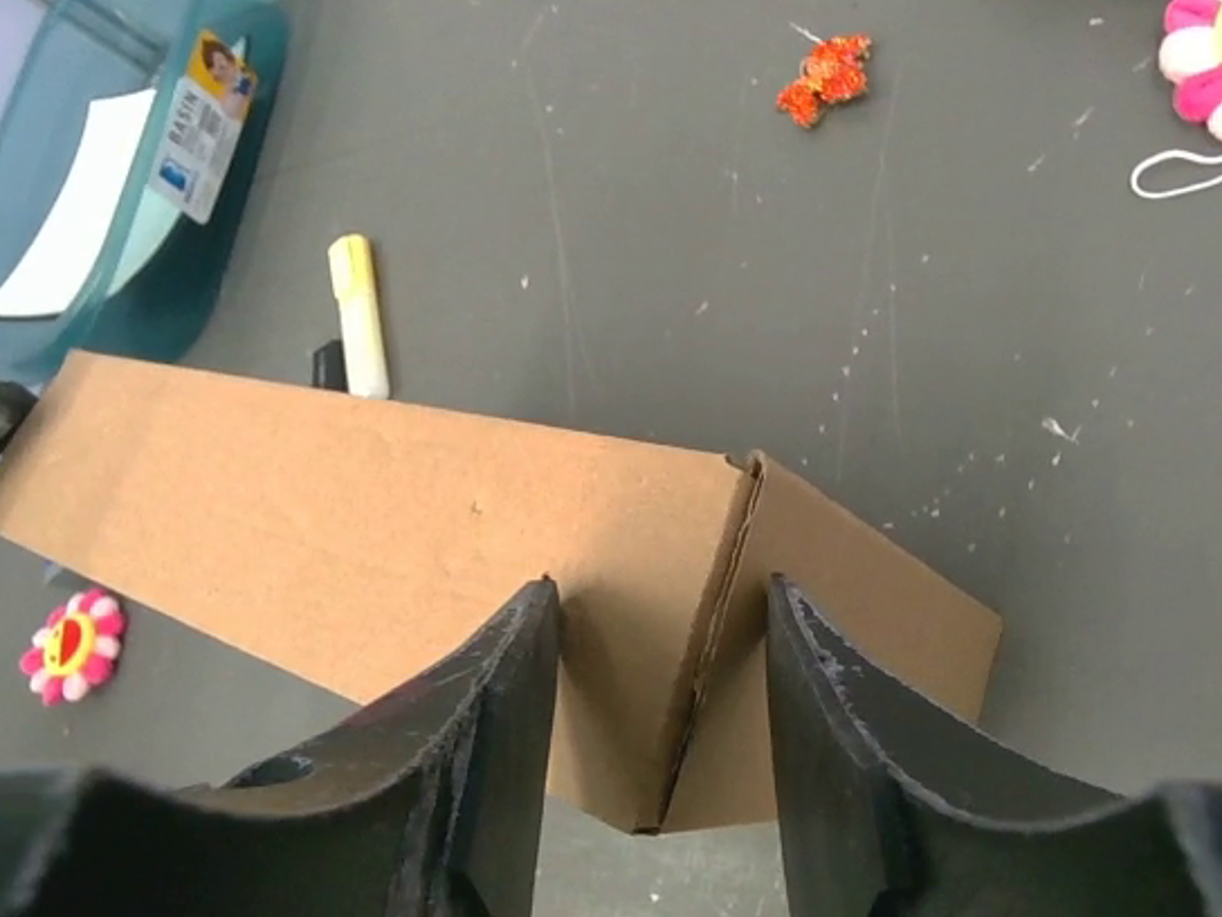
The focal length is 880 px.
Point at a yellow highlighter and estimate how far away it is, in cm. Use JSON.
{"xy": [351, 257], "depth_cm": 51.1}
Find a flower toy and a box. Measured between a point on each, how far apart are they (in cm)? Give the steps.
Flower toy: at (70, 657), depth ~ 54.1 cm
Box: at (335, 533), depth ~ 18.6 cm
Gap in the image plane ~ 32.4 cm
Depth gap = 54.1 - 18.6 = 35.5 cm
Straight-line distance = sqrt(gap in the image plane**2 + depth gap**2) = sqrt(32.4**2 + 35.5**2) = 48.1 cm
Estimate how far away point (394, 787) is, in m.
0.068
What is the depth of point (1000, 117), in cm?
34.1
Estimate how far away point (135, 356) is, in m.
0.584
